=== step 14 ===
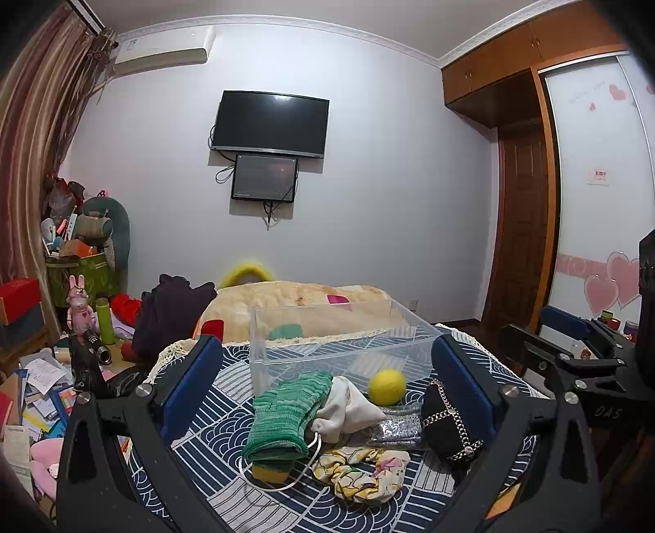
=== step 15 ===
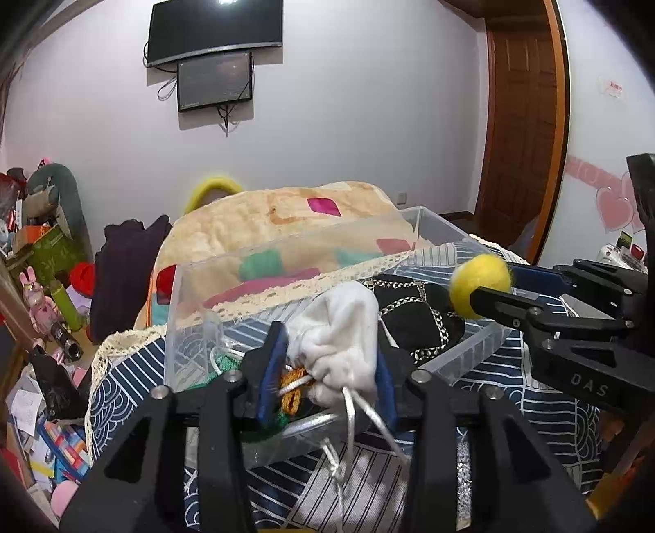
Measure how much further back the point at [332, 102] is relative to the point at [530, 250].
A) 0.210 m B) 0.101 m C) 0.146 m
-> A
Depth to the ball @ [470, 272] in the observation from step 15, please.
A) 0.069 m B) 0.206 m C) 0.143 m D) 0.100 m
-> C
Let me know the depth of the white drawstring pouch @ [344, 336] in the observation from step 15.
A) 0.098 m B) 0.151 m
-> A
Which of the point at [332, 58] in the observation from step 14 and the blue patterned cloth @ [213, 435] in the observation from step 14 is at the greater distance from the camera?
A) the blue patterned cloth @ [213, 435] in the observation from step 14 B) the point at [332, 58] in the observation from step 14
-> B
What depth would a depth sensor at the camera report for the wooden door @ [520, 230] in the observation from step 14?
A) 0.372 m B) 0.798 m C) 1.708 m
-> C
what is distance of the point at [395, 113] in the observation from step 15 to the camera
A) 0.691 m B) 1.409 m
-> B
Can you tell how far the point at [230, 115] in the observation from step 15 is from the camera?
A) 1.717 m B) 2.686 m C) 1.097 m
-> C
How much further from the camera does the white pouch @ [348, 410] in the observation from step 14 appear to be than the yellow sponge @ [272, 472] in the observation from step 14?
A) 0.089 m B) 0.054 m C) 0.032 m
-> B
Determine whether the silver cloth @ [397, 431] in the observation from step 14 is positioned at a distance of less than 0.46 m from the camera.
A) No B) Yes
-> B
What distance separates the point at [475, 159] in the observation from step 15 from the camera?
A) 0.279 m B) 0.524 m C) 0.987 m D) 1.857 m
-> D
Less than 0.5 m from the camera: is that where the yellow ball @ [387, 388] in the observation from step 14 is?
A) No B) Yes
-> B
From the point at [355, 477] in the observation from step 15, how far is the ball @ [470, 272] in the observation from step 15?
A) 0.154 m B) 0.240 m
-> A
